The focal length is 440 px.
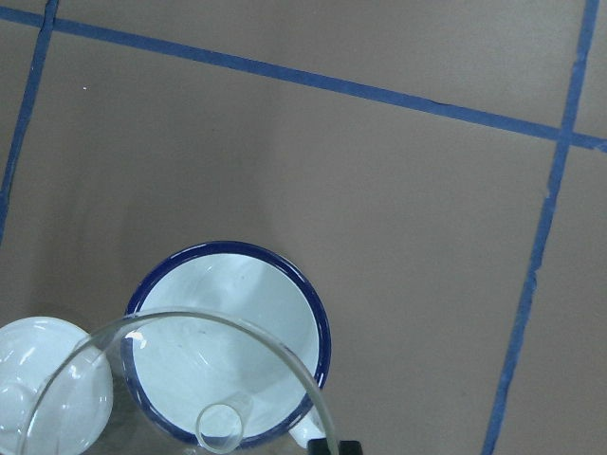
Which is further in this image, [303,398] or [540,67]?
[540,67]

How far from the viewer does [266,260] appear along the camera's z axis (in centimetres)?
23.2

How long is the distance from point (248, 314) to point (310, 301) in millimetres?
43

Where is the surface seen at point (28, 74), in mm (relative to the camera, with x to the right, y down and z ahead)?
(-209, -118, 333)

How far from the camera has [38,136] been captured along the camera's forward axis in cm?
33.3

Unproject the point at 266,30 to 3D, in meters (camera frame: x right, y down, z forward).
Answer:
(-0.028, -0.149, 0.329)

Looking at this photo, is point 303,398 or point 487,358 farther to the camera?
point 487,358

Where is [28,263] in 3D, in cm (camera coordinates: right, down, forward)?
(-20.8, 2.6, 33.2)

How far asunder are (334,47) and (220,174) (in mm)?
127

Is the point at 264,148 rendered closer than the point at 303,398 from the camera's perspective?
No

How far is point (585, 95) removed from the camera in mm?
323

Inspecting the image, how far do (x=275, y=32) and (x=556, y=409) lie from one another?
346 mm

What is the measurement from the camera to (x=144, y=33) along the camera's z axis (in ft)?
1.088

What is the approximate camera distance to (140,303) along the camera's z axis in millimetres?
235

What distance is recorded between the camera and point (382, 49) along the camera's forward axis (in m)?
0.327

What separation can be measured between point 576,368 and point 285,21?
0.333 meters

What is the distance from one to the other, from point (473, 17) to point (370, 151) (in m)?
0.125

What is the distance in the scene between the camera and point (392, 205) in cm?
32.6

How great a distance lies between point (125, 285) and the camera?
33.0 cm

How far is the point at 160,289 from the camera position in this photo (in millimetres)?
235

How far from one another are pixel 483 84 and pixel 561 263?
14.3 centimetres
